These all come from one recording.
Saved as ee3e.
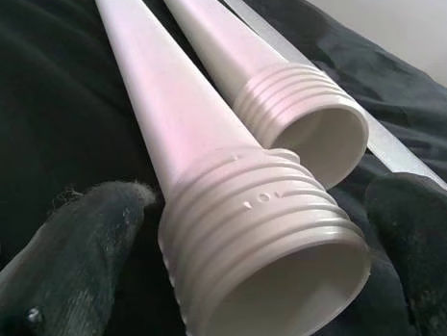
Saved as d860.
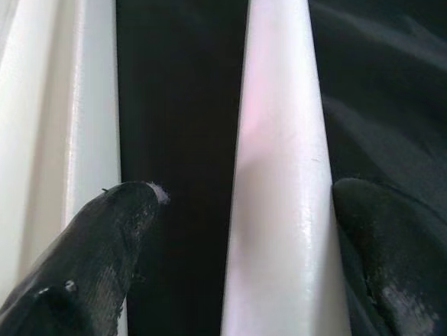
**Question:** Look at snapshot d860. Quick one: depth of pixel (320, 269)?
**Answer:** approx. 83 millimeters

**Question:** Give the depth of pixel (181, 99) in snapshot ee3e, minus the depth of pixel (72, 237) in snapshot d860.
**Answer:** 74 millimeters

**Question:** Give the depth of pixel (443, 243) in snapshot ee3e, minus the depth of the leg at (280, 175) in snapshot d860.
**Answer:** -30 millimeters

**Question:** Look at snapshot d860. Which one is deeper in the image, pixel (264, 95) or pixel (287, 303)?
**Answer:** pixel (264, 95)

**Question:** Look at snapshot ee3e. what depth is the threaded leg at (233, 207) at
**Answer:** approx. 87 millimeters

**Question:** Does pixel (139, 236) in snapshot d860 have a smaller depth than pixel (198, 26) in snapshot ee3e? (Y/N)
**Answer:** Y

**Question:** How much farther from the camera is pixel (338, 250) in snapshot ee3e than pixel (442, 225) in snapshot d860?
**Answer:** 25 millimeters

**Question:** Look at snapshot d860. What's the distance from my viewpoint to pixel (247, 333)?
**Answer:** approx. 81 millimeters

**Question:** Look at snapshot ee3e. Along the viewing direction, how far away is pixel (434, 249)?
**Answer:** approx. 71 millimeters

